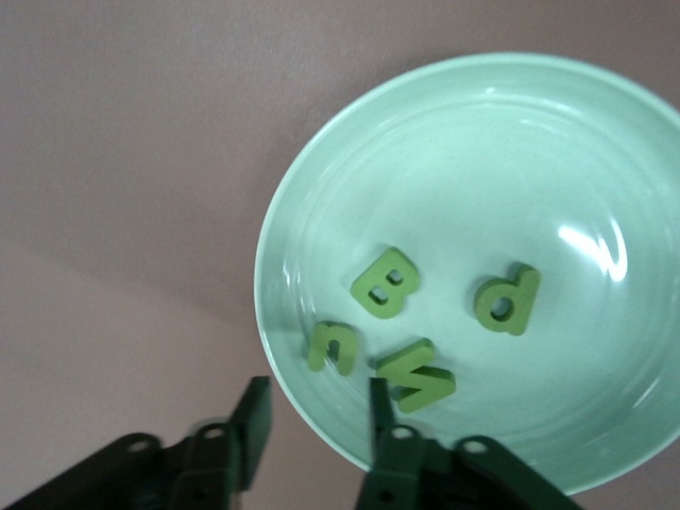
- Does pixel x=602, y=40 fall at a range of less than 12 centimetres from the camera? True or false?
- false
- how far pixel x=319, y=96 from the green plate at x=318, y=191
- approx. 4.4 centimetres
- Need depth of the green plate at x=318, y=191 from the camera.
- approx. 18.7 centimetres
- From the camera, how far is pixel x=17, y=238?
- approx. 23.4 centimetres
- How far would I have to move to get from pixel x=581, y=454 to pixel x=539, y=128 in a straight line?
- approx. 15.0 centimetres
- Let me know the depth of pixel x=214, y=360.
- approx. 23.3 centimetres
